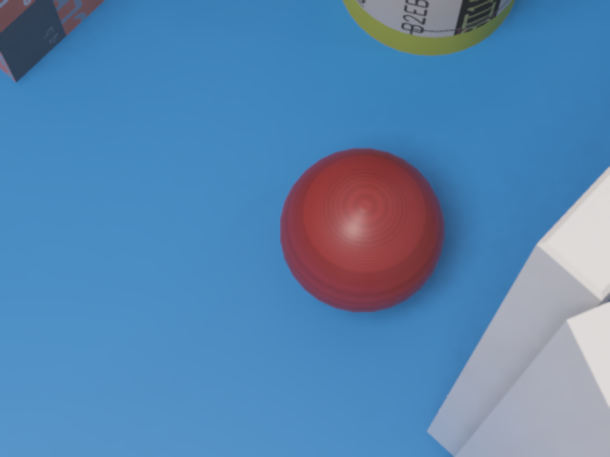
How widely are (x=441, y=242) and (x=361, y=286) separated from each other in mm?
30

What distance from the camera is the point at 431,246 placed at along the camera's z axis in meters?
0.406

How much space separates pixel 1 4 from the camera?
0.416 metres

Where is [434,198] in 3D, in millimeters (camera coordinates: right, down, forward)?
(39, -9, 411)

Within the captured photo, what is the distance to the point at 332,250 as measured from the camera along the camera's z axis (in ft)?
1.305

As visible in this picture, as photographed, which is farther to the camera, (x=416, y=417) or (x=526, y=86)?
(x=526, y=86)

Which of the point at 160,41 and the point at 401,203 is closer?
the point at 401,203

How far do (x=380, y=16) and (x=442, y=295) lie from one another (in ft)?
0.307

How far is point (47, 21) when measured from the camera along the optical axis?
0.447 metres

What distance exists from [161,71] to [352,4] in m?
0.068

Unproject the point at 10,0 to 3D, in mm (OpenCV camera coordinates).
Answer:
(-90, -70, 419)

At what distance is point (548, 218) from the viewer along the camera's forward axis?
448 mm

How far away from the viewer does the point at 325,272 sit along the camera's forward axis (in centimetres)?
40.1

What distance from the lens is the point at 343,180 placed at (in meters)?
0.401

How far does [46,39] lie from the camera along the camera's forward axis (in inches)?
17.95

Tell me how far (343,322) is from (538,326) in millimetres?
182

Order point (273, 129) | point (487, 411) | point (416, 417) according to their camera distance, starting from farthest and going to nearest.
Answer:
point (273, 129)
point (416, 417)
point (487, 411)
